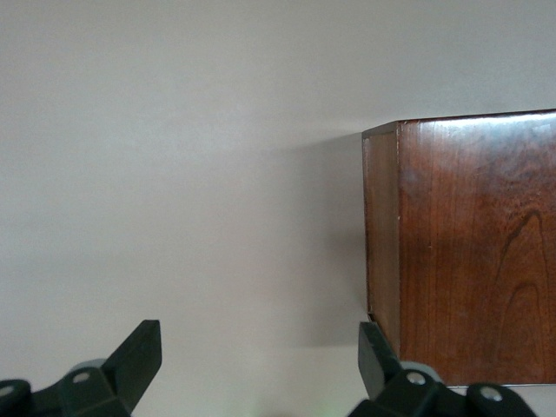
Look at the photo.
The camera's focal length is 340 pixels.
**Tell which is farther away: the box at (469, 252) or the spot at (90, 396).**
The box at (469, 252).

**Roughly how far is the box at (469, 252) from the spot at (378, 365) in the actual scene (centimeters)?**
Around 34.5 centimeters, point to point.

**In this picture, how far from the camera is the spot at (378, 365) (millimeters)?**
About 119 millimeters from the camera.

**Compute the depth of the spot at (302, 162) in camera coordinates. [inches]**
Approximately 23.9 inches.

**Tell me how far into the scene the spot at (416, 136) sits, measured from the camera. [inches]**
15.1 inches from the camera.

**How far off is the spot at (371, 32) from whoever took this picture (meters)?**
The spot at (371, 32) sits about 0.565 meters away.

